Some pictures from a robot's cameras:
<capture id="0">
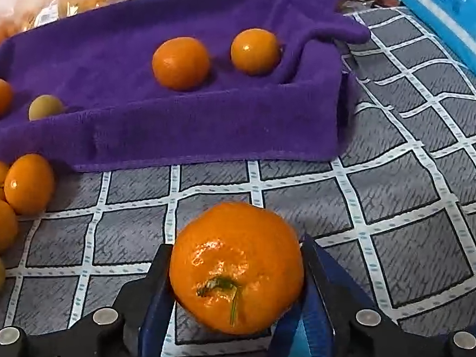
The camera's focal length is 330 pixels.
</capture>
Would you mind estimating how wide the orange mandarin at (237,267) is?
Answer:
That'd be about 4 cm.
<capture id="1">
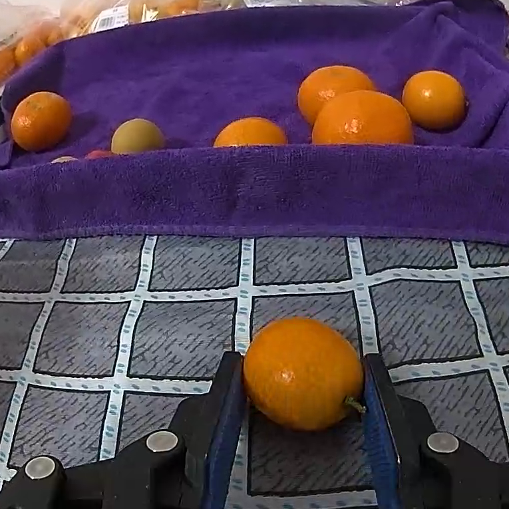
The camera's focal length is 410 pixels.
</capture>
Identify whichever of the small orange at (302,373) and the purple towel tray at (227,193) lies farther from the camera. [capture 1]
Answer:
The farther one is the purple towel tray.
